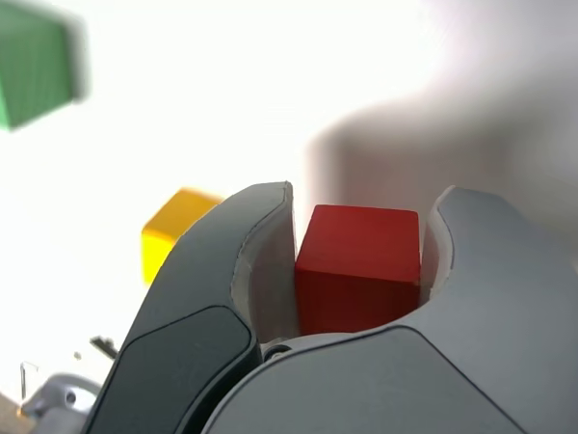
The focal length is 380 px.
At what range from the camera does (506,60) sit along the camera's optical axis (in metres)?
0.136

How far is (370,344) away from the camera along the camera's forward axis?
0.060m

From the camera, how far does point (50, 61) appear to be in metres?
0.175

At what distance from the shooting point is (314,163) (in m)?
0.181

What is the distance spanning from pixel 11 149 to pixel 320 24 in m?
0.203

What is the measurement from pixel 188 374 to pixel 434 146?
13.9cm

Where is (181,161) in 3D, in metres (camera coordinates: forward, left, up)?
(0.201, 0.057, 0.030)

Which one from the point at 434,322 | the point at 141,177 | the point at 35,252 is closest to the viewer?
the point at 434,322

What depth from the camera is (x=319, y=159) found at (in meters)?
0.179

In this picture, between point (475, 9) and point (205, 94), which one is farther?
point (205, 94)

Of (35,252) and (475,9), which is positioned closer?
(475,9)

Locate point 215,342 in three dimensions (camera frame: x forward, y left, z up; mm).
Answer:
(68, 13, -23)

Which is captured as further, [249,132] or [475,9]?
[249,132]

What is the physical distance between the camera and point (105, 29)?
0.170 metres

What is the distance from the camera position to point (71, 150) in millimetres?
217

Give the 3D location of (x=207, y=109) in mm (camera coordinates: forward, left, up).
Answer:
(180, 39, 51)

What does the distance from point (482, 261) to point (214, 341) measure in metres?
0.053

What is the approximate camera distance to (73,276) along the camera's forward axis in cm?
29.3

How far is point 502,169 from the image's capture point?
159mm

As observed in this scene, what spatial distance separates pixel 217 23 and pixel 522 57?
0.118m

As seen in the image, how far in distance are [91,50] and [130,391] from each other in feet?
0.563

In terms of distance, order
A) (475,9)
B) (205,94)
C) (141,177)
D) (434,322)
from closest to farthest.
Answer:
(434,322) → (475,9) → (205,94) → (141,177)

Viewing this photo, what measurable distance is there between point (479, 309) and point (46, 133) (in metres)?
0.237
